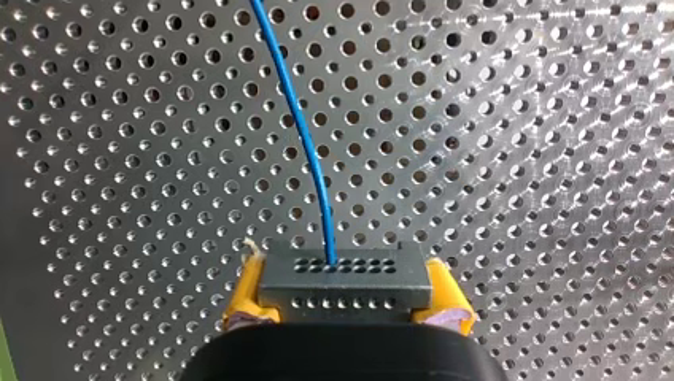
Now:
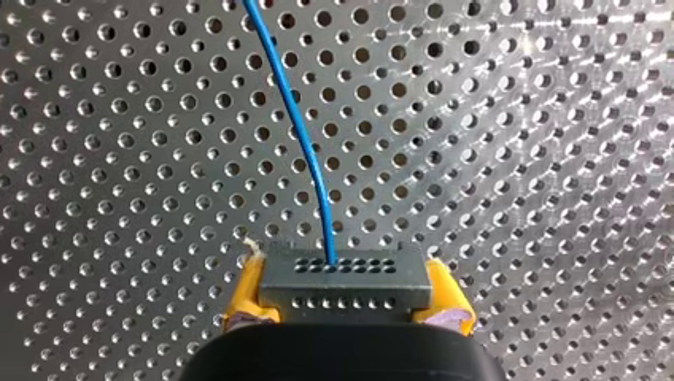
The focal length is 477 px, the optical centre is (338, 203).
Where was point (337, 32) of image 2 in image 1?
[360, 23]
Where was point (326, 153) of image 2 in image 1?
[348, 139]
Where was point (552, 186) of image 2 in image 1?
[565, 170]
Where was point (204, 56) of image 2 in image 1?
[232, 47]
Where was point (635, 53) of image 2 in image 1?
[646, 42]
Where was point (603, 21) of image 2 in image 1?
[616, 11]
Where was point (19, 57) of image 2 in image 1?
[58, 49]
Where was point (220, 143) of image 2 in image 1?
[246, 131]
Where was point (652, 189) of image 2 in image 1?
[662, 173]
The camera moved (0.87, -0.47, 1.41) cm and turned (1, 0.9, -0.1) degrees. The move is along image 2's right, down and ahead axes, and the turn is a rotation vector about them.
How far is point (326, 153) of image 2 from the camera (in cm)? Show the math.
Match in image 1: (348, 139)
Lens distortion: small
Without the rotation = (348, 139) rotated by (-1, -0.9, 0.1) degrees = (341, 147)
Shift in x = 341 - 326 = 15 px
Pixels from centre = 341 - 338 = 3 px
Depth = (focal length * move right - pixels from centre * move ahead) / shift = (477 * 0.87 - 3 * 1.41) / 15 = (414.99 - 4.23) / 15 = 410.76 / 15 = 27.4 cm
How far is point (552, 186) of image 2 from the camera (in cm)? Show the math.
Match in image 1: (565, 170)
Lens distortion: small
Without the rotation = (565, 170) rotated by (-1, -0.9, 0.1) degrees = (556, 179)
Shift in y = 179 - 186 = -7 px, too small to triangulate
Estimated depth ≈ 28.6 cm
